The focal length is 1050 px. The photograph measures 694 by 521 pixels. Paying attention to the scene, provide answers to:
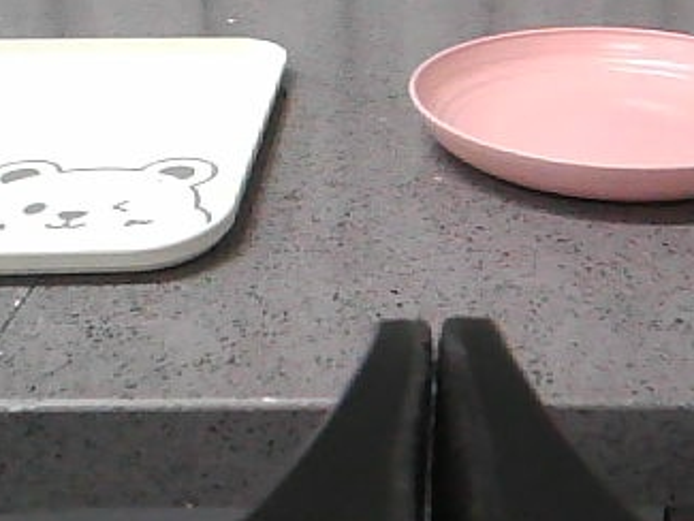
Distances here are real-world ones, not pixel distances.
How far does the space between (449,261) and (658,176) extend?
3.57 inches

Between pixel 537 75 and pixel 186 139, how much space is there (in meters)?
0.190

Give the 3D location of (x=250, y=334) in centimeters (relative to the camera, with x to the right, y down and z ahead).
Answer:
(-3.2, 2.5, 36.9)

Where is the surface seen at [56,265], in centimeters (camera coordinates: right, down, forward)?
(-10.6, 0.1, 40.2)

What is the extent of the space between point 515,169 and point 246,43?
0.243m

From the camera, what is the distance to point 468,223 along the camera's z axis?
0.434 meters

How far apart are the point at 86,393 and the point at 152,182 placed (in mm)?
147

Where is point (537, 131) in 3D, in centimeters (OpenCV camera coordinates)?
(9.2, -6.2, 50.2)

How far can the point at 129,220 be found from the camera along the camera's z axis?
0.439 meters

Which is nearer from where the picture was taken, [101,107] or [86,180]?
[86,180]

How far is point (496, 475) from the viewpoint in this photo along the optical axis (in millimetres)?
86

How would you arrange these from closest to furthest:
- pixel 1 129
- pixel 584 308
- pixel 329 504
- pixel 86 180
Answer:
pixel 329 504
pixel 584 308
pixel 86 180
pixel 1 129

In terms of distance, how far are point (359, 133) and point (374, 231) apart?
0.109 m

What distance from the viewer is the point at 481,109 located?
1.724ft

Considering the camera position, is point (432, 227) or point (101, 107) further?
point (101, 107)

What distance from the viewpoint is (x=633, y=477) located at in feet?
1.102

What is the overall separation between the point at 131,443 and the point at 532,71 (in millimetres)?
319

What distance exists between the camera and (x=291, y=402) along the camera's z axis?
33.6cm

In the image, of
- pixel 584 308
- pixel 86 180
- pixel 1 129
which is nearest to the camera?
pixel 584 308

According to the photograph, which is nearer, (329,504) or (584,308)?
(329,504)

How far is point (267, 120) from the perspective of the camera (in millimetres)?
546

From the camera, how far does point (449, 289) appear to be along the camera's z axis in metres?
0.387

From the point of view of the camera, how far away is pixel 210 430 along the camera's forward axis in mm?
341
